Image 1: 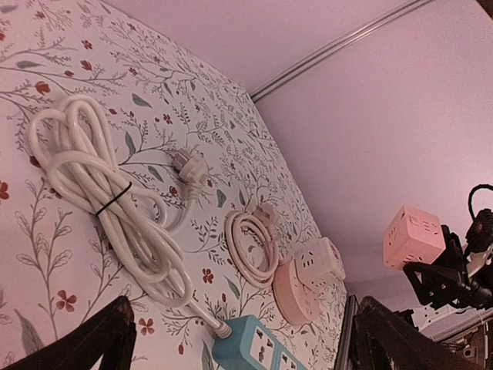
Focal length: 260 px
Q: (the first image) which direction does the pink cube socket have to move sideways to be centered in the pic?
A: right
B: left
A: B
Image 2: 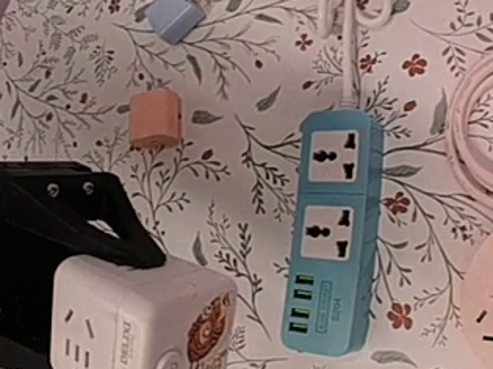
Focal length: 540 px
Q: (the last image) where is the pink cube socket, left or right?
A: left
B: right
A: A
